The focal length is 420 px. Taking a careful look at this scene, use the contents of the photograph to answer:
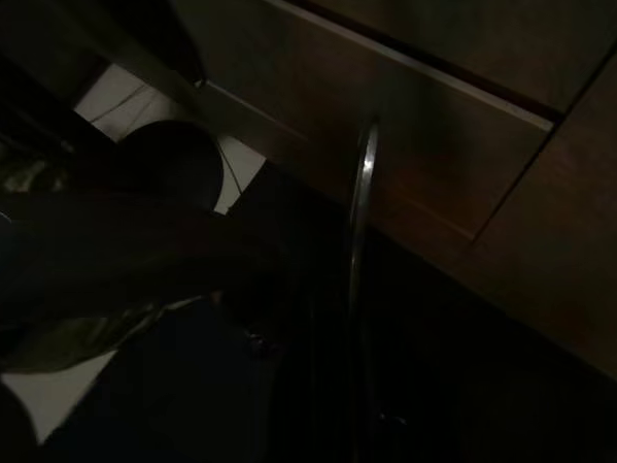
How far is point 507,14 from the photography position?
21.4 cm

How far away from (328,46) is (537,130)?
176mm

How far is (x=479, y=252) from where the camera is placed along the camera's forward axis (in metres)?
0.512

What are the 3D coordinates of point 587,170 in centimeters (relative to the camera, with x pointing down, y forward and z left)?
(-4.0, 27.3, -18.5)

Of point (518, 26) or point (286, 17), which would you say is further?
point (286, 17)

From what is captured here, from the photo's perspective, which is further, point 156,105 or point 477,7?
point 156,105

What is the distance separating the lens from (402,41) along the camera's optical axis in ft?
0.927

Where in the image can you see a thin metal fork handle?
(355, 266)

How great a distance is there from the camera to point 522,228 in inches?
15.34

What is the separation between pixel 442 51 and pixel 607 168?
12.9 cm

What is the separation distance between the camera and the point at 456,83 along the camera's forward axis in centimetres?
28.2

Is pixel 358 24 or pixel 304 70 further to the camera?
pixel 304 70

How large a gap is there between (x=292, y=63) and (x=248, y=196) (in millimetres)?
551

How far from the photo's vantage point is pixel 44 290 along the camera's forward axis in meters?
0.102

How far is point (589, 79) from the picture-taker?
0.217m

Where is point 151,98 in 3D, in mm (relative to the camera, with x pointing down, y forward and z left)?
(-354, 1093, 417)

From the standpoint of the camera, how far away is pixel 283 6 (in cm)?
33.6

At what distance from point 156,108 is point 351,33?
0.906 meters
